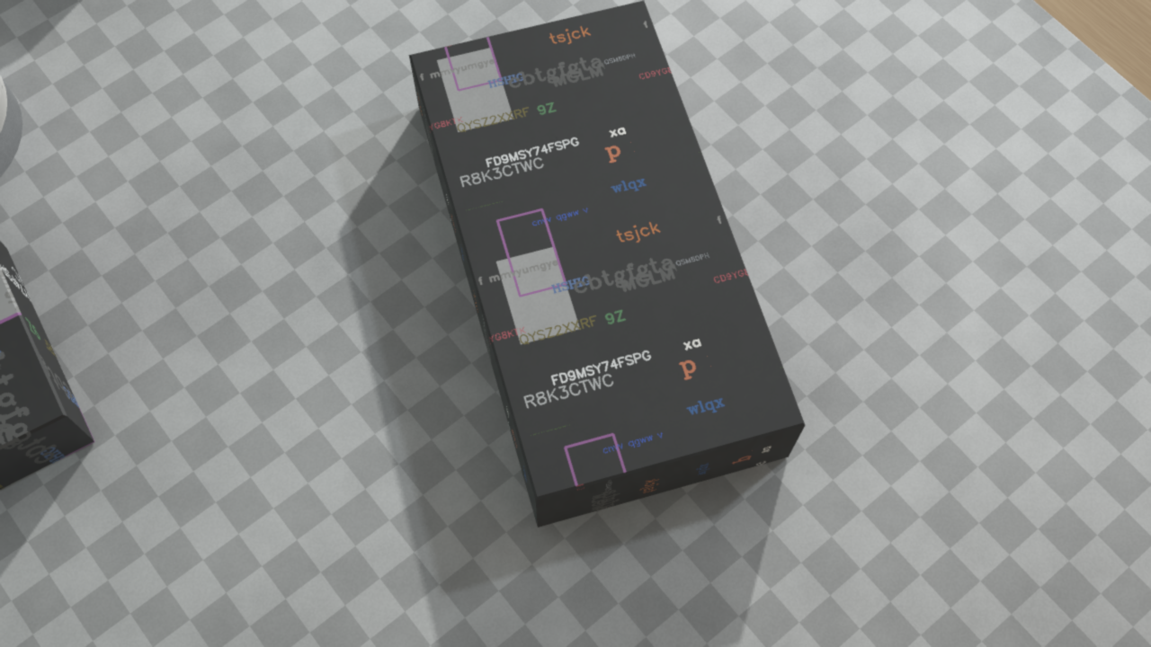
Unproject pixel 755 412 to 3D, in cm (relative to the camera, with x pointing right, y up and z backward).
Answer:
(5.8, -2.9, -41.0)

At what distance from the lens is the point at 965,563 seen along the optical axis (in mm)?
427

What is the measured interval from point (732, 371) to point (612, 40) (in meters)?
0.135

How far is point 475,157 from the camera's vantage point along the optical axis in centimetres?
44.6

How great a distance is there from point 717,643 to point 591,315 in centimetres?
11.5

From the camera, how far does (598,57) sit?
463 millimetres

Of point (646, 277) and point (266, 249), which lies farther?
point (266, 249)

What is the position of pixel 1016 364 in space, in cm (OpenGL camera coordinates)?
(15.7, -1.5, -45.5)

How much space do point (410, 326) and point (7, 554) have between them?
0.506 feet

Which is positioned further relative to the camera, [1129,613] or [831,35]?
[831,35]

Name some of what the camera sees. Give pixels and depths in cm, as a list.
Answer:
- box (601, 264): 43.0 cm

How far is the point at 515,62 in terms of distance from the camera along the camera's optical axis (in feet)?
1.517

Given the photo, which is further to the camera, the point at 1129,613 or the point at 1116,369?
the point at 1116,369

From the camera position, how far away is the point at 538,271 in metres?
0.429

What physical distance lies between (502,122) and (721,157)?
90 millimetres

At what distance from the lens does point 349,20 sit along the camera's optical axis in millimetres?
512

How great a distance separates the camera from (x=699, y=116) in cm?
49.6

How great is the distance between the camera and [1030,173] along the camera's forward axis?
0.486 m
